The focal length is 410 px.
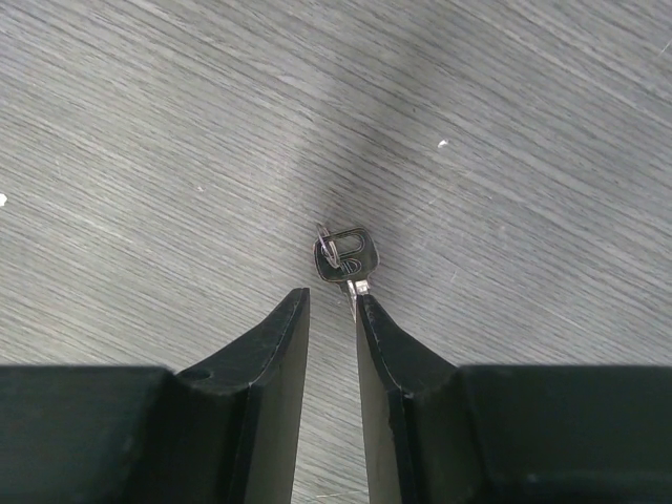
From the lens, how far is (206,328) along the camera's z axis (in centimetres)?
17.5

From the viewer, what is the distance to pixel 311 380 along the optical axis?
0.18 meters

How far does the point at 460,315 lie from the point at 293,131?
9.7cm

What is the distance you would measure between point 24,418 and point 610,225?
0.17m

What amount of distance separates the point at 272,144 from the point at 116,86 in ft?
0.19

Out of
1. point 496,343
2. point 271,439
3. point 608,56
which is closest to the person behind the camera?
point 271,439

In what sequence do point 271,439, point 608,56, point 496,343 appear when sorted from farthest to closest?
point 496,343, point 608,56, point 271,439

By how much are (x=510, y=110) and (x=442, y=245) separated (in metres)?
0.05

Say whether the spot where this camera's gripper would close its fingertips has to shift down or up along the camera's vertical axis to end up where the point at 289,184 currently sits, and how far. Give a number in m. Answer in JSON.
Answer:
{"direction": "up", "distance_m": 0.043}

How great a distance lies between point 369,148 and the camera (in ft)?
0.48

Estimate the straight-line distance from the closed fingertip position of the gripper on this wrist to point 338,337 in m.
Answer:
0.03

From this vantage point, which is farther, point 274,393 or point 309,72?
point 309,72

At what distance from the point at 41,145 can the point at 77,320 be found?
74mm

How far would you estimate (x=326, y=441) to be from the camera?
19.1 cm

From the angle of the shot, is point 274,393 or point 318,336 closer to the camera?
point 274,393

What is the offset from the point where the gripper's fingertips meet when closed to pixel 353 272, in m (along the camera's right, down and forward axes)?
(0.009, -0.010, 0.014)

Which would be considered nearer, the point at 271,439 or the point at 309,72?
the point at 271,439

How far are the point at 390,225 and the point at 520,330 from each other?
7.0 centimetres

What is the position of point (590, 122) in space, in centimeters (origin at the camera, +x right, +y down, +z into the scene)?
(8.7, -4.5, 14.1)

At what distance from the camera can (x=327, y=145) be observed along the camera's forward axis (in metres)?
0.15

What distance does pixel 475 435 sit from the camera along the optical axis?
0.108 ft

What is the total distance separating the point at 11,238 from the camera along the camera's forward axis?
0.17m

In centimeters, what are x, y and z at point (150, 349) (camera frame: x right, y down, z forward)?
(-8.2, 4.3, 18.0)

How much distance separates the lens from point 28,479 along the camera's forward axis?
0.094ft

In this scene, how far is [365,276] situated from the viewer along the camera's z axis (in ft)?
0.54

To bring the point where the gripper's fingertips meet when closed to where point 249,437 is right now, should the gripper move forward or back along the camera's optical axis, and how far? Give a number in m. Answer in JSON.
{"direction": "back", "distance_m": 0.094}

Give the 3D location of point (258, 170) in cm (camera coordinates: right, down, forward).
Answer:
(-2.9, -3.0, 15.3)
